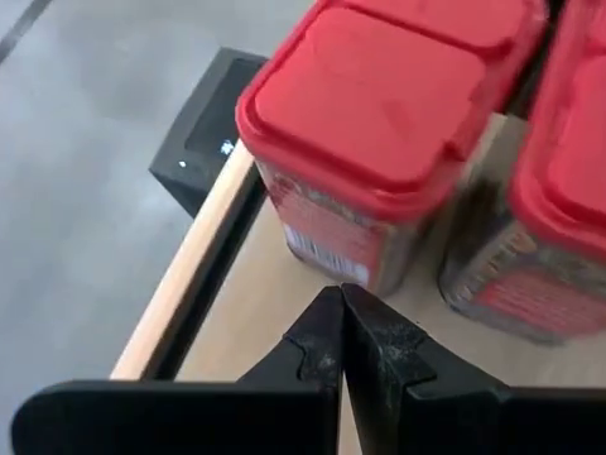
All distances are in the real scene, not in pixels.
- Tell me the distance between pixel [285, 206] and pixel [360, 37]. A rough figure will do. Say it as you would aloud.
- four centimetres
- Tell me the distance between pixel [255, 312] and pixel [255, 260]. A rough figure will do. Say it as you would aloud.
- two centimetres
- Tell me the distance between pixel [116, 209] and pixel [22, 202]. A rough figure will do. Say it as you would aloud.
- thirty-three centimetres
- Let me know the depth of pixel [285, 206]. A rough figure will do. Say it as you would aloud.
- eleven centimetres
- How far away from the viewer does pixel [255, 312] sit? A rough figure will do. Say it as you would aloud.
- fifteen centimetres
